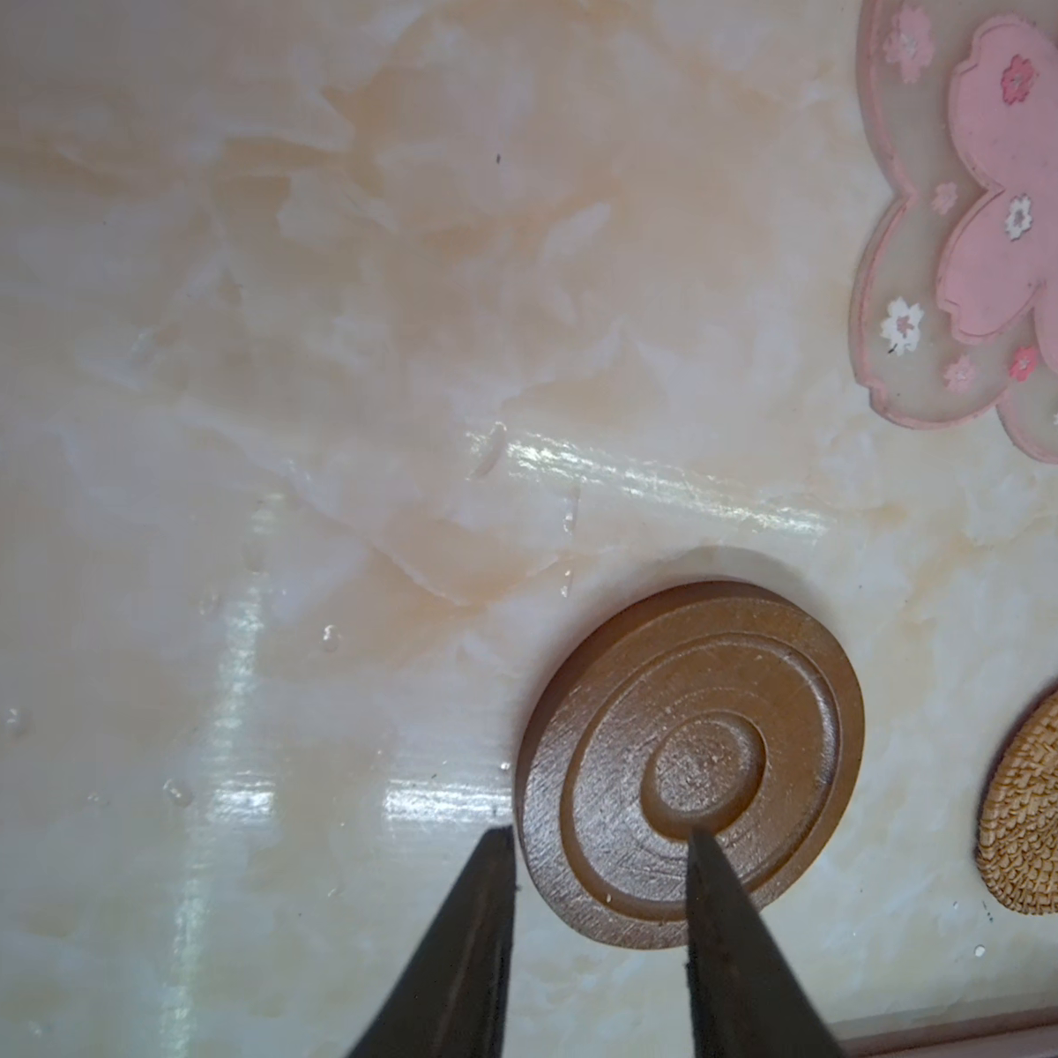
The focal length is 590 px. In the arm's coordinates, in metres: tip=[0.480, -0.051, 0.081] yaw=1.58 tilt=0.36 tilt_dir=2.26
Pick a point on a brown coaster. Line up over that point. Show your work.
Brown coaster: at (696, 721)
Going straight down, the gripper lands at: (518, 657)
Error right in the image ~ 0.051 m
Error up in the image ~ -0.024 m
Image right, in the arm's axes = (cos(yaw), sin(yaw)) = (cos(1.58), sin(1.58)) = (-0.009, 1.000)
Image up, in the arm's axes = (-sin(yaw), cos(yaw)) = (-1.000, -0.009)
Move = error right * image right + error up * image up = 0.051 * (-0.009, 1.000) + (-0.024) * (-1.000, -0.009) = (0.024, 0.051) m
Goal = tip + move = (0.480, -0.051) + (0.024, 0.051) = (0.504, 0.000) m
Distance to move = sqrt(0.024**2 + 0.051**2) = 0.056 m
Already lined up (within 0.02 m)? 0.056 >= 0.02, so no
